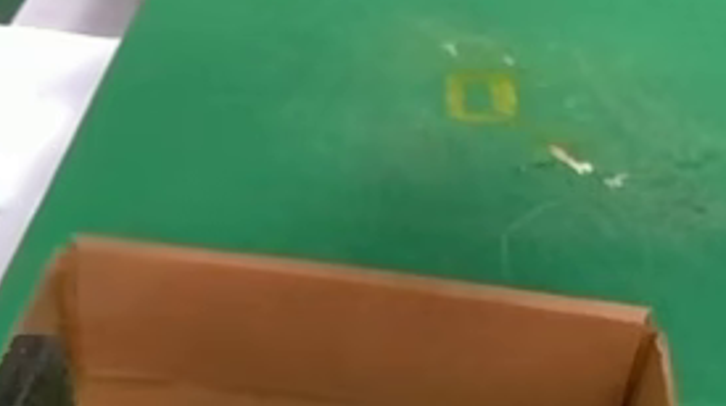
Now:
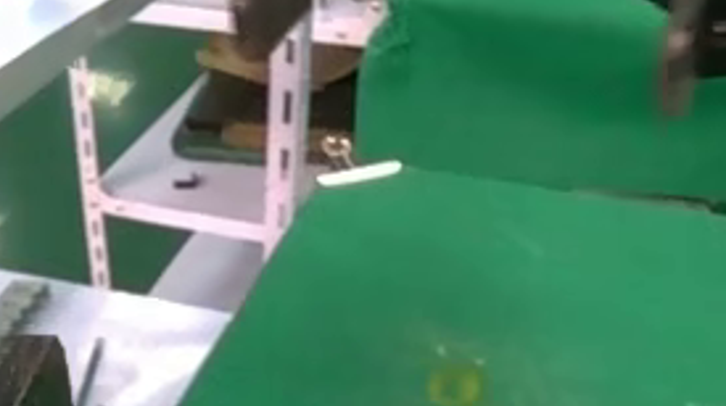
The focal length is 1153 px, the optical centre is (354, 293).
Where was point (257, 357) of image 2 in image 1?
[180, 71]
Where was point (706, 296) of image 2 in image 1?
out of view
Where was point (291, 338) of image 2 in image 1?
[230, 42]
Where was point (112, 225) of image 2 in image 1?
out of view
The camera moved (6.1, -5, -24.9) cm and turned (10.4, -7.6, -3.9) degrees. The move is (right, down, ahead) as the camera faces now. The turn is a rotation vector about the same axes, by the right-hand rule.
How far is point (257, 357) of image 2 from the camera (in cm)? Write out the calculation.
In image 1: (180, 71)
Lens distortion: small
Corrected for the turn = (180, 71) rotated by (-10.4, 7.6, 3.9) degrees = (344, 278)
Parallax in x = 344 - 257 = 87 px
Pixels from centre = 344 - 354 = -10 px
Depth = (focal length × move right - pixels from centre × move ahead) / parallax = (1153 × 6.1 - (-10) × (-24.9)) / 87 = (7033.3 - 249) / 87 = 6784.3 / 87 = 78.0 cm
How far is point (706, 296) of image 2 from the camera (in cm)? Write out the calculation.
In image 1: out of view, so can't triangulate
Depth by eye ≈ 84.9 cm
